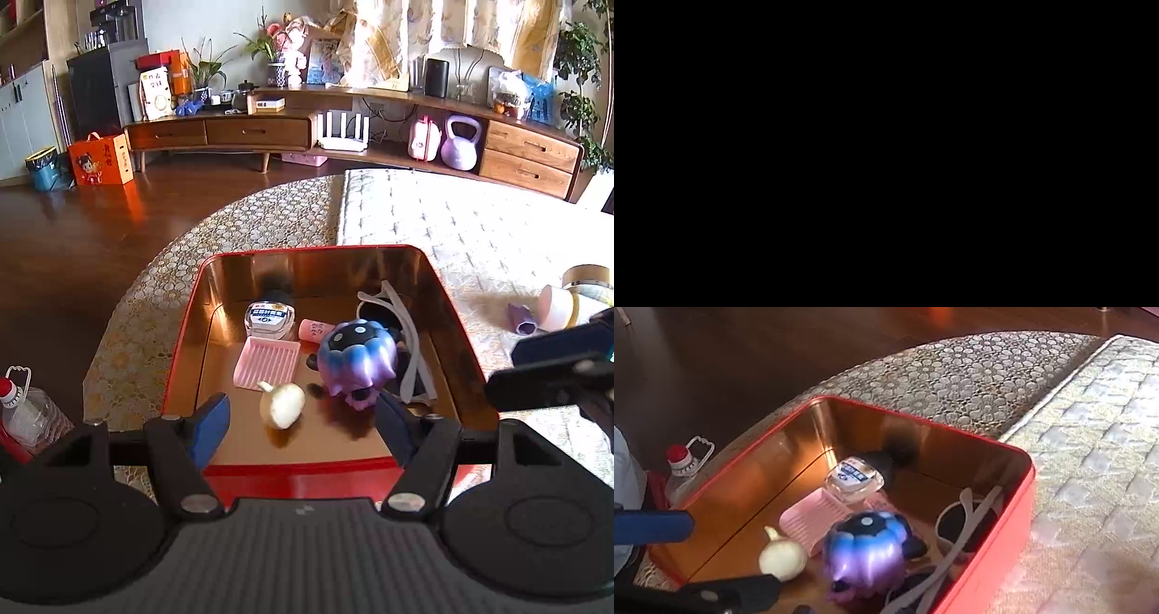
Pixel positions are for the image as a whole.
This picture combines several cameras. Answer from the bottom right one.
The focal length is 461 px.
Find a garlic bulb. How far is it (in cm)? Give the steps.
Location: (782, 559)
Opposite edges: (763, 549), (804, 566)
Apparent span = √((804 - 763)² + (566 - 549)²) = 44 px
Actual span ≈ 2.9 cm
Depth = focal length · actual span / apparent span = 461 · 2.9 / 44 = 30.4 cm
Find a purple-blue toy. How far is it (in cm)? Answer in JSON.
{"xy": [866, 555], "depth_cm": 24.7}
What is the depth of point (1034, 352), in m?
0.472
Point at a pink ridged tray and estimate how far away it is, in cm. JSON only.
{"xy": [814, 520], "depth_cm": 32.5}
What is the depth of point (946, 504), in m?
0.323
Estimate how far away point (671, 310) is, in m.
2.456
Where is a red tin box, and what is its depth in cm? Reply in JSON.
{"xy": [989, 557], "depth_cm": 23.2}
